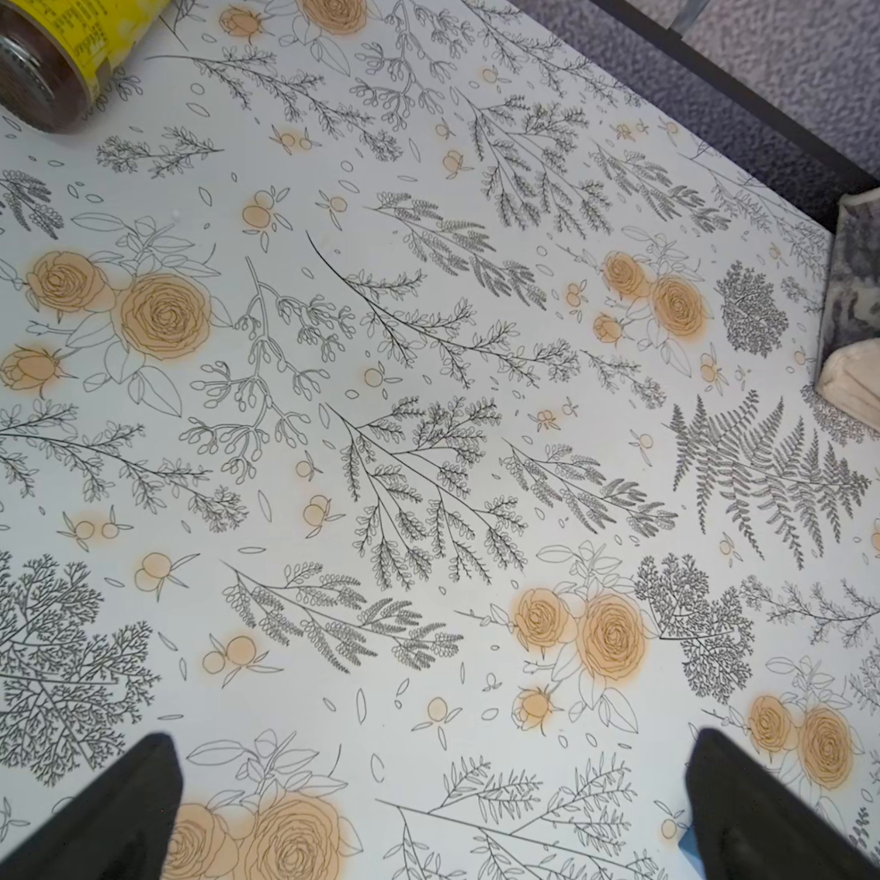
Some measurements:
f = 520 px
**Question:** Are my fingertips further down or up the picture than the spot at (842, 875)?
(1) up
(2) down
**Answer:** (1) up

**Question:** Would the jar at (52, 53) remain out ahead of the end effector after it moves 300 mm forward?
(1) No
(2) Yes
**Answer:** (1) No

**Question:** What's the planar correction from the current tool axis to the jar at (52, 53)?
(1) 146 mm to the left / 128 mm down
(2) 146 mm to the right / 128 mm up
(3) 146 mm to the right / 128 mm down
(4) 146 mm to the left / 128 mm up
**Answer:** (4) 146 mm to the left / 128 mm up

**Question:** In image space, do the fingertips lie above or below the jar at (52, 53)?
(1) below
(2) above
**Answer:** (1) below

